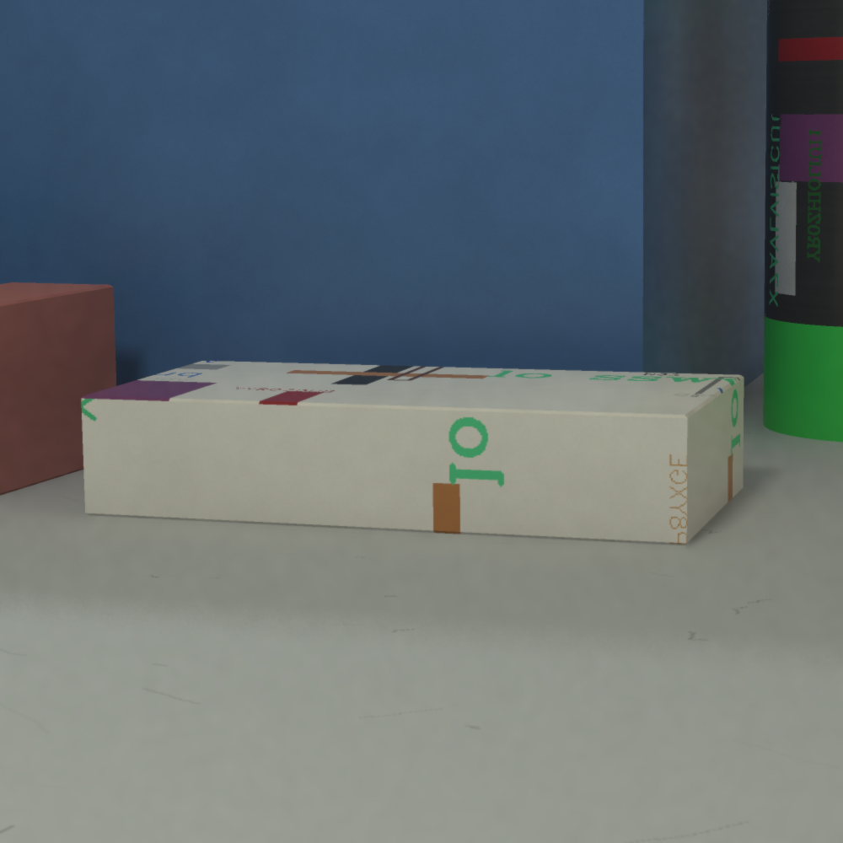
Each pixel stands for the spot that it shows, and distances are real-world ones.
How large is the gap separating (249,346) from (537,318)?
0.10 meters

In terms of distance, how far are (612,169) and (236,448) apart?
0.17 metres

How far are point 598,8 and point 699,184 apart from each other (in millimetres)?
113

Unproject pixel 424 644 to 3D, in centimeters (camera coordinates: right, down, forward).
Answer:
(0.1, 5.0, 49.7)

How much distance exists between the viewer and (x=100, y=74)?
2.532 ft

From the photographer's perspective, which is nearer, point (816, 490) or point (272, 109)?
point (816, 490)

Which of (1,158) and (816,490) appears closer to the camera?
(816,490)

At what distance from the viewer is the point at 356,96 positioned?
2.442 ft

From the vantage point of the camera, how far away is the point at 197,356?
0.78 meters

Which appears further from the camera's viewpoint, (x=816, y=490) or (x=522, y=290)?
(x=522, y=290)

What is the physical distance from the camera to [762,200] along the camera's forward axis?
0.94 metres

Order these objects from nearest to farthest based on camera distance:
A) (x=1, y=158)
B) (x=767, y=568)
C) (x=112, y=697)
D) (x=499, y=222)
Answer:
(x=112, y=697) → (x=767, y=568) → (x=499, y=222) → (x=1, y=158)

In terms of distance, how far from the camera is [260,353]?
0.77m

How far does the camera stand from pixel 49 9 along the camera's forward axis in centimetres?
77.4

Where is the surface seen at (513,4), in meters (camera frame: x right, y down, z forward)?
(0.030, -0.135, 0.723)

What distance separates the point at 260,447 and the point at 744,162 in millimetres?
337

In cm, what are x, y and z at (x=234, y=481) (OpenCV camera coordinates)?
(-5.3, 1.7, 63.7)

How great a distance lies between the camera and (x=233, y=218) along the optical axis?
0.76 m

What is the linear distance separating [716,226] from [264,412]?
0.27m

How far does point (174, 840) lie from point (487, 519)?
0.26 meters

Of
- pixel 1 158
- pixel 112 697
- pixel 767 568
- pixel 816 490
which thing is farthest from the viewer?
pixel 1 158

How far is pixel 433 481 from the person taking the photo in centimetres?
61.9

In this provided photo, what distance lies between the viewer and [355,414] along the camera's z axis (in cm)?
62.3
